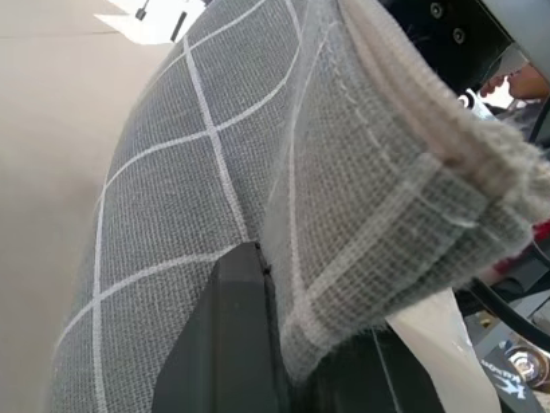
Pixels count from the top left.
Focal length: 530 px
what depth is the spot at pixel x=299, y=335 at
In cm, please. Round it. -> 6 cm.
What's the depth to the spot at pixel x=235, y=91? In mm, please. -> 129 mm.
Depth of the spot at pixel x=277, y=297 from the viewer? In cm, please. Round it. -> 7 cm.
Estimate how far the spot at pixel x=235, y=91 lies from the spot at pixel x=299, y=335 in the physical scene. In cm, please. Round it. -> 8 cm.
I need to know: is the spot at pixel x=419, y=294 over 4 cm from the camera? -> Yes.
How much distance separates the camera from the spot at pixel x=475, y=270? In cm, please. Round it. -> 6 cm.
